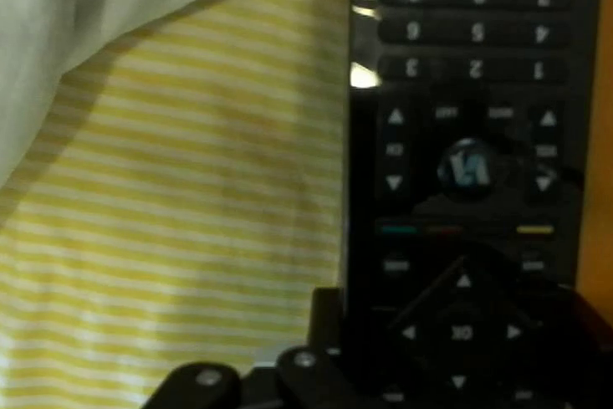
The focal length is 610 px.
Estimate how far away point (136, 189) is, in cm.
25.3
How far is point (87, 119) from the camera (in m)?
0.246
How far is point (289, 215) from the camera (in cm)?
26.8
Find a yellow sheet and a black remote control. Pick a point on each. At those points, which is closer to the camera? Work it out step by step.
Yellow sheet: at (141, 260), depth ≈ 25.7 cm
Black remote control: at (472, 9), depth ≈ 13.6 cm
Compare the depths: 13.6 < 25.7
Closer: black remote control
